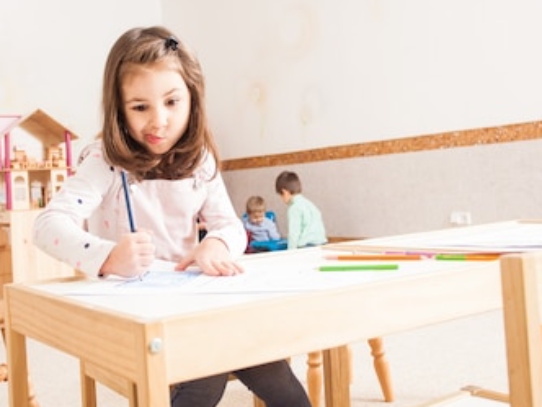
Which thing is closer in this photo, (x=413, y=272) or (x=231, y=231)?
(x=413, y=272)

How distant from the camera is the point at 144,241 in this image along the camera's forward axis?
1069 mm

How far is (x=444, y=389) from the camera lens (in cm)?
210

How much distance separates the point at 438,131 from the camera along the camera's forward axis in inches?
179

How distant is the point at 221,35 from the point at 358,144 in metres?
2.02

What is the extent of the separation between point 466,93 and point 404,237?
124 inches

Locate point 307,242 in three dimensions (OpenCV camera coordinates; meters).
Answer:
(0.24, 0.25, 4.71)

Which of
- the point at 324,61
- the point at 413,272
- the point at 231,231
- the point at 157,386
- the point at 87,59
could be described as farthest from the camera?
the point at 87,59

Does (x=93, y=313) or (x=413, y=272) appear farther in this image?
(x=413, y=272)

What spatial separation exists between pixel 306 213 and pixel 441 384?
263 cm

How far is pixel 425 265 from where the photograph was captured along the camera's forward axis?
0.99 meters

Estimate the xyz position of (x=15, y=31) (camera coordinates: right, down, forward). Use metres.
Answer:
(-2.34, -1.57, 6.41)

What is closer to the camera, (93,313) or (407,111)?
(93,313)

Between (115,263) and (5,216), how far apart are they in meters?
3.18

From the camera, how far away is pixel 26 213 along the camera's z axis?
3.97 m

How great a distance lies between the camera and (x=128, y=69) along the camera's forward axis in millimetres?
1255

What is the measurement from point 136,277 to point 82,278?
0.13 meters

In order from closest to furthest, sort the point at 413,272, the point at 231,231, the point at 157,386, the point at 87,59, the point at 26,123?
the point at 157,386 < the point at 413,272 < the point at 231,231 < the point at 26,123 < the point at 87,59

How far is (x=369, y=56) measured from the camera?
4935mm

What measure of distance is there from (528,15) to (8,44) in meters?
4.53

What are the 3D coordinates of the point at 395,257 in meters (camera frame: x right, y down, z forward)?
(0.19, 0.08, 1.13)

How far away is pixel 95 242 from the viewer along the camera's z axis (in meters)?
1.15

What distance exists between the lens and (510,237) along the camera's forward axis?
125cm
